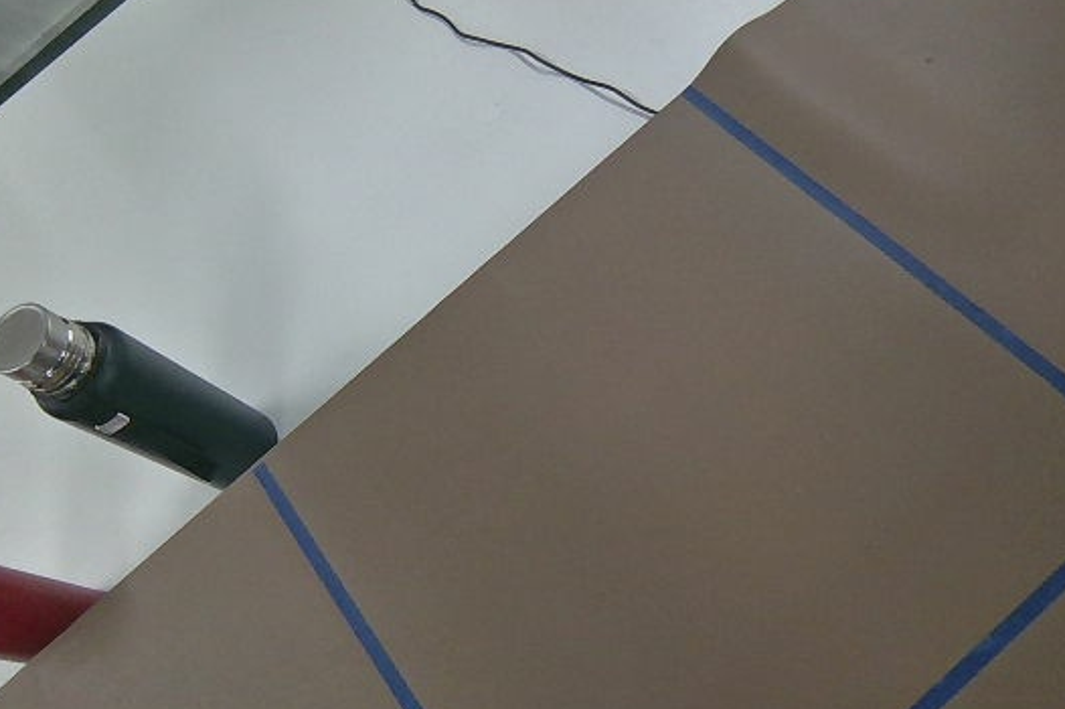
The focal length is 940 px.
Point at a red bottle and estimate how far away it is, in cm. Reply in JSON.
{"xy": [15, 620], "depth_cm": 64.9}
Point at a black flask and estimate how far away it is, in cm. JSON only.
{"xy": [126, 404], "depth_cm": 63.2}
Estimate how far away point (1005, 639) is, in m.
0.49
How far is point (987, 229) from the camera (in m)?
0.58
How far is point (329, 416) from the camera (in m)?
0.65
